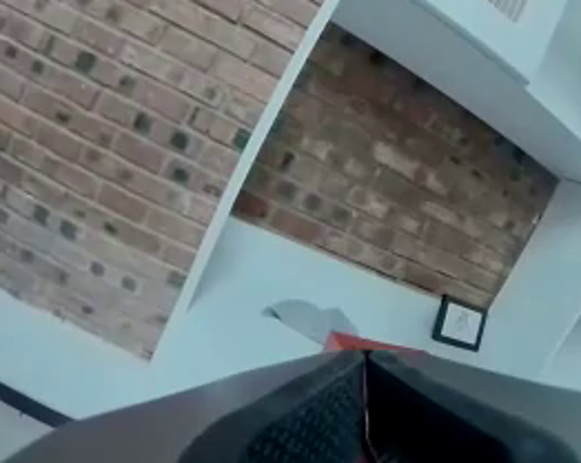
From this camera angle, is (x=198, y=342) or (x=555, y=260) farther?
(x=555, y=260)

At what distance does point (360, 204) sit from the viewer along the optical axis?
29.41 inches

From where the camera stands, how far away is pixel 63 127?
25.91 inches

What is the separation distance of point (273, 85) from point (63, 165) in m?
0.49

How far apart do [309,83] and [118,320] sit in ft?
2.36

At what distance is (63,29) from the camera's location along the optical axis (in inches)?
23.18

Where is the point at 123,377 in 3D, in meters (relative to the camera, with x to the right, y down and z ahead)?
(-0.443, 0.384, 0.844)

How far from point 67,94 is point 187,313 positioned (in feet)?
1.77

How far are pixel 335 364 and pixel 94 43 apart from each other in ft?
2.57

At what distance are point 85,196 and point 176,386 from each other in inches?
21.32

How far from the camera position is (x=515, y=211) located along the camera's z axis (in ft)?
2.54

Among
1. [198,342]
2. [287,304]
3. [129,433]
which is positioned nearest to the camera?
[129,433]

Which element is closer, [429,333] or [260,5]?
[260,5]

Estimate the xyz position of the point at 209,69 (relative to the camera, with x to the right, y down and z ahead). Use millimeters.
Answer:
(-173, -320, 633)

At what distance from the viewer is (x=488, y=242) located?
80.2 centimetres

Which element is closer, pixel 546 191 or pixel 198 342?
pixel 198 342

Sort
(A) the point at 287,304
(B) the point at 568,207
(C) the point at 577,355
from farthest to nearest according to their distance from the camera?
(C) the point at 577,355
(B) the point at 568,207
(A) the point at 287,304

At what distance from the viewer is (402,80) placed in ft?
2.14

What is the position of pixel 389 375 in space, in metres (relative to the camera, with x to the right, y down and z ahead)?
(0.029, 0.045, 0.097)

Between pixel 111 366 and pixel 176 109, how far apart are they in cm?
66.4

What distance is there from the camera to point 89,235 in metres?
0.74

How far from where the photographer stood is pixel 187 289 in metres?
0.45

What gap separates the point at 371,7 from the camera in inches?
16.27
